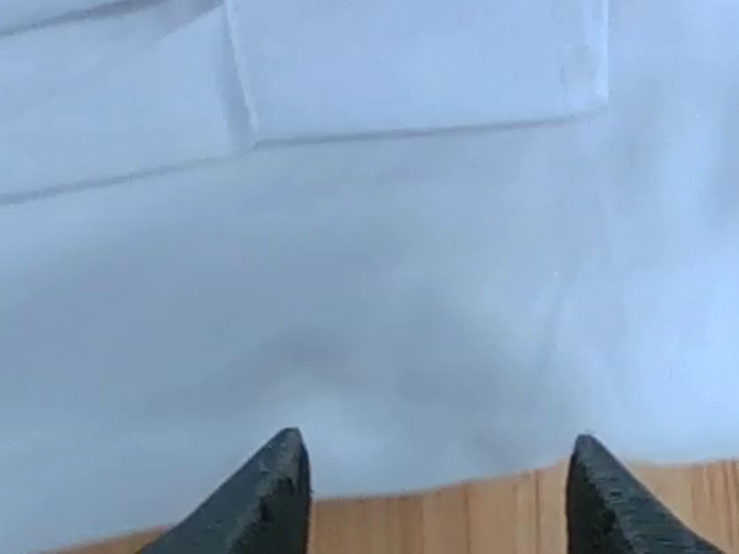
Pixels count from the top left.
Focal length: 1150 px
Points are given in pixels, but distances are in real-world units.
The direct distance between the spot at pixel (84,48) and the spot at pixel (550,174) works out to 8.0 cm.
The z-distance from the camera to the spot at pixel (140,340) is 20.1 cm.
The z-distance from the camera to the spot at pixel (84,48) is 19.3 cm.
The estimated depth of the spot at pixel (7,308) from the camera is 20.0 cm.
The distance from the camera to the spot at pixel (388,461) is 20.5 cm.
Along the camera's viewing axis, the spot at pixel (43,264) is 19.9 cm out.
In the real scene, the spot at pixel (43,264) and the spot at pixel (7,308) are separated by 1.0 cm, point to point.
